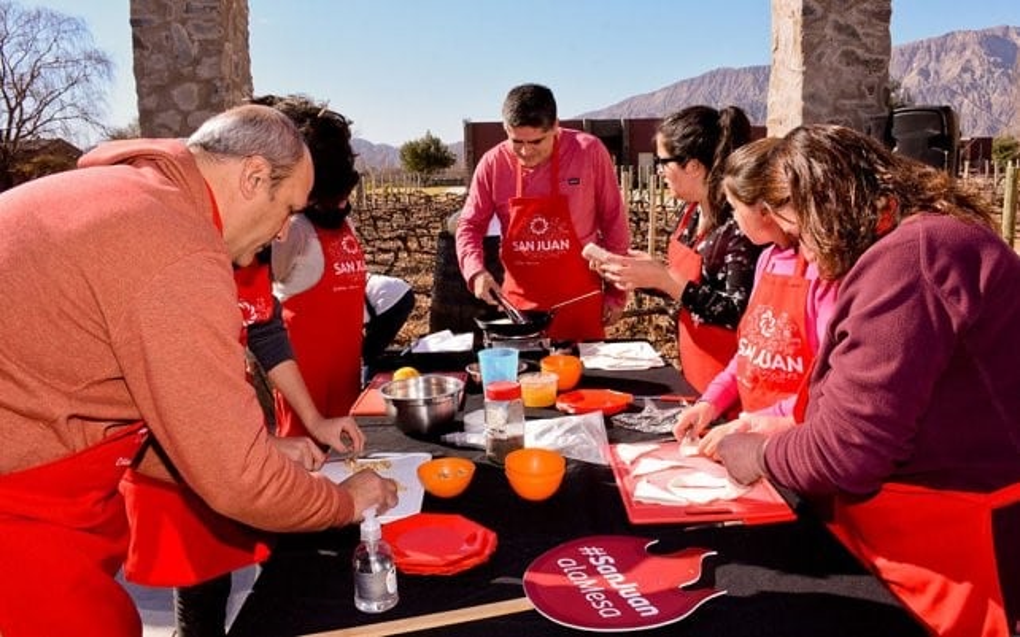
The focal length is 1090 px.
The red plastic plate at (x=439, y=542) and the orange plastic bowl at (x=534, y=472) are 0.28 m apart.
Ranking the red plastic plate at (x=439, y=542) and the metal mixing bowl at (x=423, y=404) by depth, the farther comes out as the metal mixing bowl.
The distance from the camera to the orange plastic bowl at (x=534, y=472) comes out to 2.25 m.
Straight-line distance, point (x=150, y=534) to the metal mixing bowl at (x=423, y=404): 0.76 m.
In this image, the depth of point (x=80, y=269) is roughly 1.78 m.
The actual distance between point (x=1017, y=348) and point (x=23, y=396) is close to 1.75 m.
Along the camera's viewing axis, point (x=23, y=396) is 1.86 m out.
